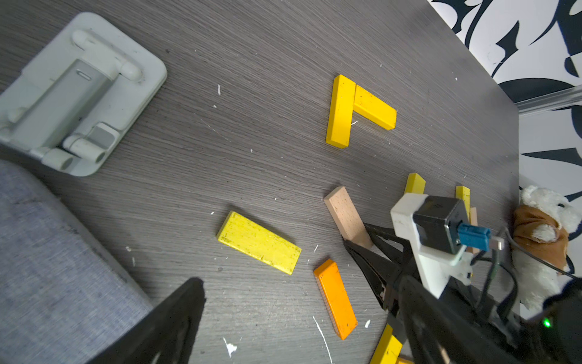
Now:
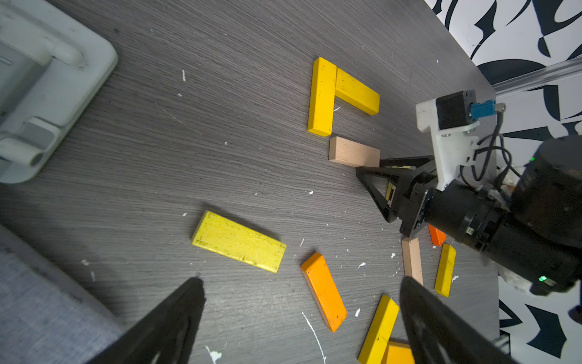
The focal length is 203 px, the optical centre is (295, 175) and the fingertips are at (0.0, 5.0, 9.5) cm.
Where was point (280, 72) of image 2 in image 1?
[303, 88]
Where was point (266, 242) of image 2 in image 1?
[283, 245]
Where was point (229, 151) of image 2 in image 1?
[253, 158]
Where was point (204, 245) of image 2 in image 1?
[228, 242]
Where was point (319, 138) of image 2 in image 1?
[336, 149]
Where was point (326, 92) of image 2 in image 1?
[344, 107]
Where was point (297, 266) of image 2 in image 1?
[310, 271]
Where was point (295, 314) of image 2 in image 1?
[306, 317]
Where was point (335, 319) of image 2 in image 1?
[345, 327]
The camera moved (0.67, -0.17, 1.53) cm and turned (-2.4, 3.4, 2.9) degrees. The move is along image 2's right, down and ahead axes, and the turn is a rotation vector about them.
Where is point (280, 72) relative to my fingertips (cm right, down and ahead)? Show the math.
Same point in image 1: (303, 88)
Lens distortion: small
Without the rotation = (303, 88) rotated by (2.4, -3.4, -2.9) degrees = (286, 78)
Disparity in x = 286 - 280 = 6 px, too small to triangulate
Depth ~ 24.1 cm
Right of the camera ~ -1.9 cm
Down from the camera ~ -11.4 cm
From the fingertips = (right, down, depth) - fingertips = (-1.9, -11.4, 24.1) - (0.0, 5.0, 9.5) = (-1.9, -16.4, 14.6) cm
Between the fingers? no
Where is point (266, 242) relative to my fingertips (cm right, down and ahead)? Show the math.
Same point in image 1: (283, 245)
Lens distortion: small
Without the rotation = (283, 245) rotated by (2.4, -3.4, -2.9) degrees = (274, 237)
Disparity in x = 274 - 266 = 8 px, too small to triangulate
Depth ~ 20.4 cm
Right of the camera ~ -2.9 cm
Down from the camera ~ 6.3 cm
From the fingertips = (right, down, depth) - fingertips = (-2.9, 6.3, 20.4) - (0.0, 5.0, 9.5) = (-2.9, 1.3, 10.9) cm
Between the fingers? no
